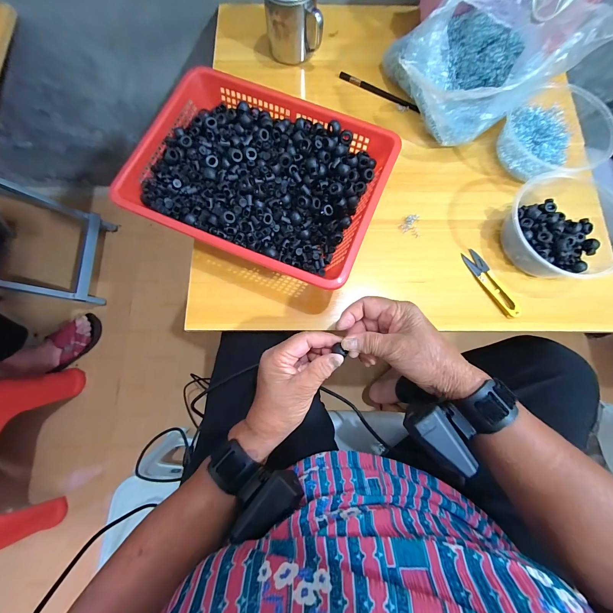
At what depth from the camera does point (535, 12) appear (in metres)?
0.33

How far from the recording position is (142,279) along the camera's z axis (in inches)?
37.06

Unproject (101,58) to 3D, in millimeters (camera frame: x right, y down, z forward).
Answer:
(-435, -524, 572)

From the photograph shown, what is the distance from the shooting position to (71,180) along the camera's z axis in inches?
37.63

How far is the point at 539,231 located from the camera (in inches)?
13.91

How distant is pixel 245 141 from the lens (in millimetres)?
347

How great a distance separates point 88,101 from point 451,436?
1.02 m

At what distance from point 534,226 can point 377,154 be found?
23.1cm

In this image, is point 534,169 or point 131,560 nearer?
point 131,560

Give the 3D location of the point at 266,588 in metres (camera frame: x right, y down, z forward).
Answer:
(-0.026, 0.181, 0.173)

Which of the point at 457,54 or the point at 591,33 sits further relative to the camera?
the point at 457,54

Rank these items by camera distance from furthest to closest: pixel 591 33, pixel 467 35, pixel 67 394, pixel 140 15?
1. pixel 67 394
2. pixel 140 15
3. pixel 467 35
4. pixel 591 33

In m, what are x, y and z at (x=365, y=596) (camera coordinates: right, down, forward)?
(0.036, 0.179, 0.167)

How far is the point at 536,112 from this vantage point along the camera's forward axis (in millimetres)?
397

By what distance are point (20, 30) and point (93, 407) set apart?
0.88 m

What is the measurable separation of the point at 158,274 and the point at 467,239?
94.2 cm

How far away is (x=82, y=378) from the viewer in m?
0.81

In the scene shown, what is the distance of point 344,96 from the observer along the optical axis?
1.461 feet

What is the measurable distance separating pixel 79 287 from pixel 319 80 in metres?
0.83

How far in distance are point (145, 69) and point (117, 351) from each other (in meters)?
0.75

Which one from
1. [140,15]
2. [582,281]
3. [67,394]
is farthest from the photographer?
[67,394]

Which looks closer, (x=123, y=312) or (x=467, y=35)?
(x=467, y=35)

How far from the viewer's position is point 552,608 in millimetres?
162
